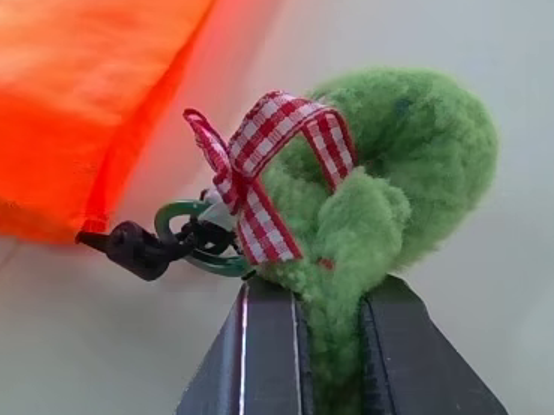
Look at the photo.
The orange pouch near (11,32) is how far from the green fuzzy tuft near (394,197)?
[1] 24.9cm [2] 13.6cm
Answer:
2
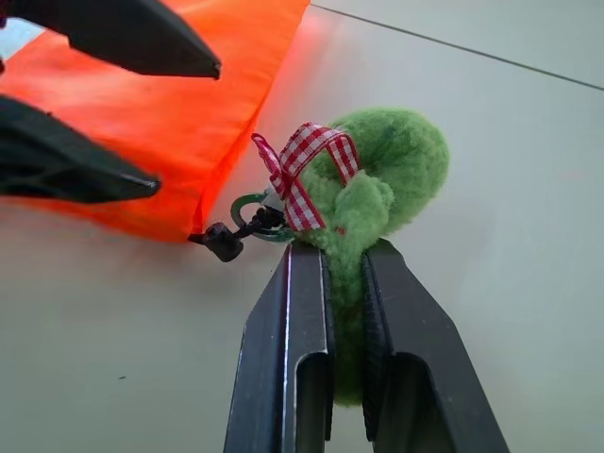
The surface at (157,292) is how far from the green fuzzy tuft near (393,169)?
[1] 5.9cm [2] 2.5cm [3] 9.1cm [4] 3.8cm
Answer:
3
